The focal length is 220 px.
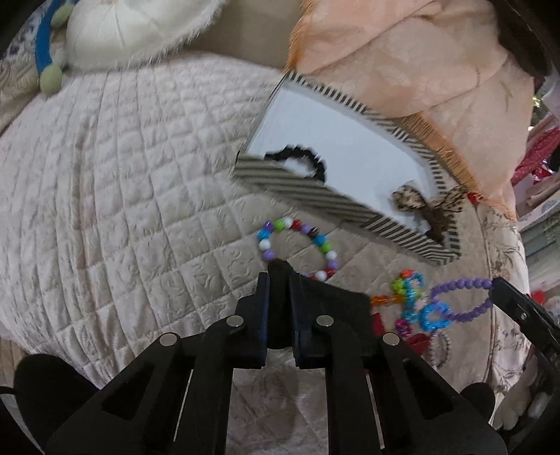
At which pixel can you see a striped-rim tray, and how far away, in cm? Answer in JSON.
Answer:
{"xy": [308, 193], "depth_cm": 20.1}

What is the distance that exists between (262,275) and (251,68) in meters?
0.410

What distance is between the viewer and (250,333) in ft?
0.242

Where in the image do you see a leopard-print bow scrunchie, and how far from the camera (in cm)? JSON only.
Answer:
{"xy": [430, 207], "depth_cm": 25.8}

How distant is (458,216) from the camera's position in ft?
1.162

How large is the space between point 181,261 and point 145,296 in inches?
1.59

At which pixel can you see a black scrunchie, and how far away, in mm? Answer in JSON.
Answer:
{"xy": [304, 162], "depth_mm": 241}

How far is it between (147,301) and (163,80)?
1.061 ft

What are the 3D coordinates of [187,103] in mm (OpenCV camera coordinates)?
(-121, -172, 239)

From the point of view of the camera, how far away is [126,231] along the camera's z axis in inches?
5.87

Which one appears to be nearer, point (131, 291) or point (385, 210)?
point (131, 291)

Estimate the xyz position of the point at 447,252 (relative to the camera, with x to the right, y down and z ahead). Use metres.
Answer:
(0.229, 0.031, 0.224)

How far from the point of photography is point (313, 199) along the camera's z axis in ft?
0.681

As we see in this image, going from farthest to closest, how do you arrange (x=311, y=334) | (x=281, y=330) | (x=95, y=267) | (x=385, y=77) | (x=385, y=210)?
1. (x=385, y=77)
2. (x=385, y=210)
3. (x=95, y=267)
4. (x=281, y=330)
5. (x=311, y=334)

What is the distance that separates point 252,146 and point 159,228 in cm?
13.4

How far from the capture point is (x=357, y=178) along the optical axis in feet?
0.864

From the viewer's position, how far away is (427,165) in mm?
351

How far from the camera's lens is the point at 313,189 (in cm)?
19.4

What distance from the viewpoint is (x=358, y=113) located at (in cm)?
32.1

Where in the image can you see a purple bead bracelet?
(462, 298)

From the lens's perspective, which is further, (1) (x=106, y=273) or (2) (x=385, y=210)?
(2) (x=385, y=210)

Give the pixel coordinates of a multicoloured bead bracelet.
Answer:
[298, 245]
